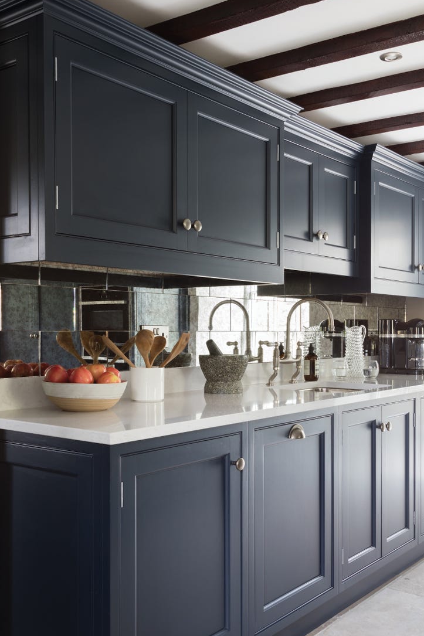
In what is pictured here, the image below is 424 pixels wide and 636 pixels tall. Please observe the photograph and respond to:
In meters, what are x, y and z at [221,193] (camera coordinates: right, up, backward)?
(0.04, 0.49, -2.65)

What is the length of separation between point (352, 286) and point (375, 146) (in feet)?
2.49

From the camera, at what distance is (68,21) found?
2.07 m

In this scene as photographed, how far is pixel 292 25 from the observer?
2.48 meters

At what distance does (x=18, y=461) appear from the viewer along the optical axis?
2.04 m

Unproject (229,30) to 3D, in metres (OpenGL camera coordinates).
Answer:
(0.06, 1.04, -2.50)

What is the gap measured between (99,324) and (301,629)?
1.47 m

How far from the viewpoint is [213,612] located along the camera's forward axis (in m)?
2.15

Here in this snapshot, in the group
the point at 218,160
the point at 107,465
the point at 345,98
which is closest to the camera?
the point at 107,465

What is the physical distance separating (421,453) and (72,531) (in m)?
2.18

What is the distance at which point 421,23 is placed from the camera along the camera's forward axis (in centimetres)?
245

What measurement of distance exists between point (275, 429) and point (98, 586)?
0.88 meters

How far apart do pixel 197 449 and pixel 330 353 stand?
7.08 feet

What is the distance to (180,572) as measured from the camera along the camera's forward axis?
2.03 meters

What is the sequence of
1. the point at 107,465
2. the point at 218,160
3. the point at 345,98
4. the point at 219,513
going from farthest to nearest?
the point at 345,98 > the point at 218,160 > the point at 219,513 > the point at 107,465

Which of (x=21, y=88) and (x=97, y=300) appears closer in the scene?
(x=21, y=88)

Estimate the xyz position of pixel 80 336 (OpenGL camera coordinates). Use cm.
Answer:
(-48, -7, -248)

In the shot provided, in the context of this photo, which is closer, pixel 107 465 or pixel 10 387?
pixel 107 465

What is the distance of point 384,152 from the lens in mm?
3717

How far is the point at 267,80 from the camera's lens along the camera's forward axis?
9.63 ft

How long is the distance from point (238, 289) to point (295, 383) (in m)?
0.61

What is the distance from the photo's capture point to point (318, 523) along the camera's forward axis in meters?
2.68

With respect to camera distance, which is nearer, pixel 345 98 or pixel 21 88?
pixel 21 88
